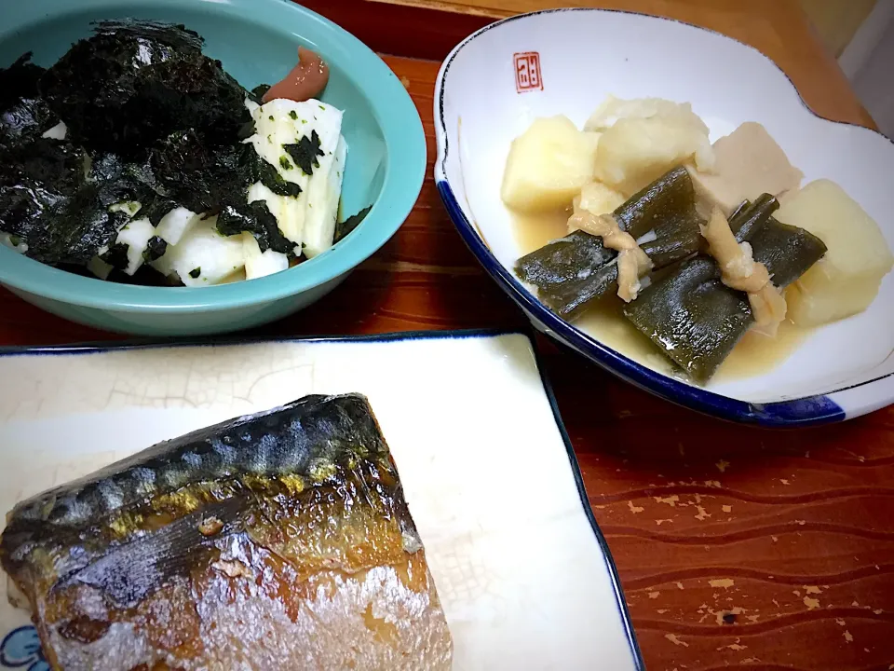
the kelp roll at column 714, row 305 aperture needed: 2cm
